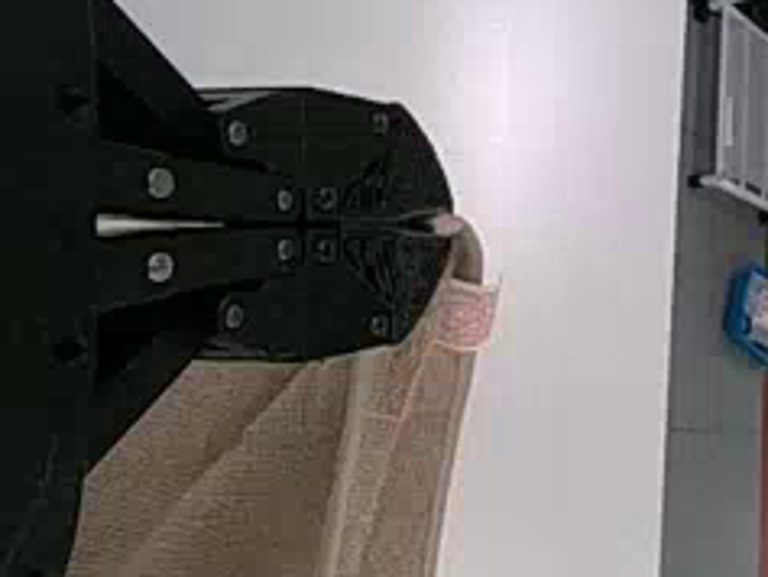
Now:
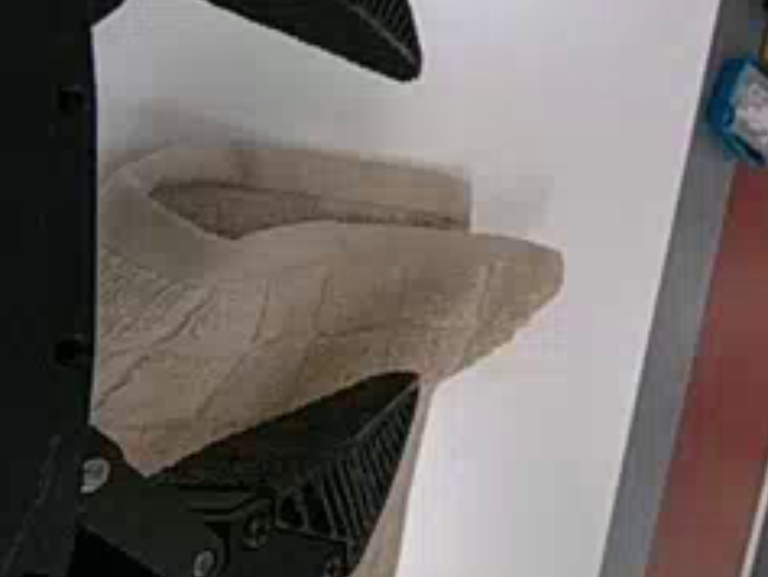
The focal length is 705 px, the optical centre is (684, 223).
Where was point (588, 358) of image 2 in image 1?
[606, 465]
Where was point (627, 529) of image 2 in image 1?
out of view
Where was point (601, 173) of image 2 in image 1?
[595, 286]
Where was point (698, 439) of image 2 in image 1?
out of view
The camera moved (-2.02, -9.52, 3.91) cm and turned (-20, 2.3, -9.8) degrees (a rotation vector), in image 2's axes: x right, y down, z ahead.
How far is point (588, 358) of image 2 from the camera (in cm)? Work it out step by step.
Match in image 1: (606, 465)
Lens distortion: small
Corrected for the turn = (606, 465) rotated by (20, -2.3, 9.8) degrees = (564, 194)
Disparity in y = 194 - 358 = -164 px
Pixels from centre = 194 - 223 = -29 px
Depth = (focal length · move down - pixels from centre · move ahead) / disparity = (705 · (-9.52) - (-29) · 3.91) / (-164) = (-6711.6 - (-113.39)) / (-164) = -6598.21 / (-164) = 40.2 cm
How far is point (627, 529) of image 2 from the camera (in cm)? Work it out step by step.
Match in image 1: out of view, so can't triangulate
Depth by eye ≈ 210.8 cm
